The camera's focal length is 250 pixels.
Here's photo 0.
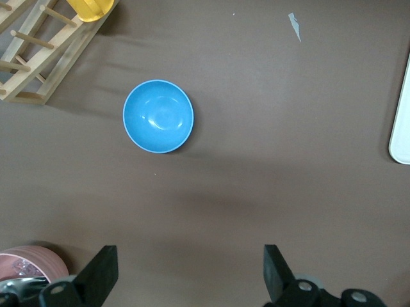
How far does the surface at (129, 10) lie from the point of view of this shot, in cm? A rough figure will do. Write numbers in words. Forty-eight centimetres.
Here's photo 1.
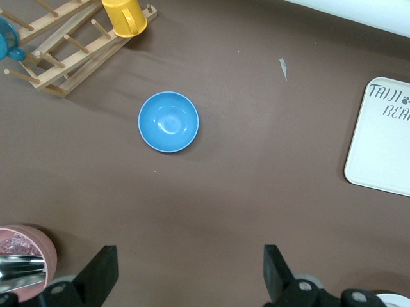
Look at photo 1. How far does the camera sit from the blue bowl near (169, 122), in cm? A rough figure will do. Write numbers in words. Fifty-nine centimetres.
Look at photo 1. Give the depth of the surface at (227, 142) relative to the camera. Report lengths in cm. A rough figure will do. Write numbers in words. Sixty centimetres.
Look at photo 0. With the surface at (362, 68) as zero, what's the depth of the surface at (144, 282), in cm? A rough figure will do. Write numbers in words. Thirteen centimetres.
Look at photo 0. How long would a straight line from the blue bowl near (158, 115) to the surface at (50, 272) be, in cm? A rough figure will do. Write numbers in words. Thirty-nine centimetres.
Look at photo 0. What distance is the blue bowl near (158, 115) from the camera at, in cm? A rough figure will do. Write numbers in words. Fifty centimetres.
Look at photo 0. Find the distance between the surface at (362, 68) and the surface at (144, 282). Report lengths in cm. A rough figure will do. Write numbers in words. Sixty-five centimetres.
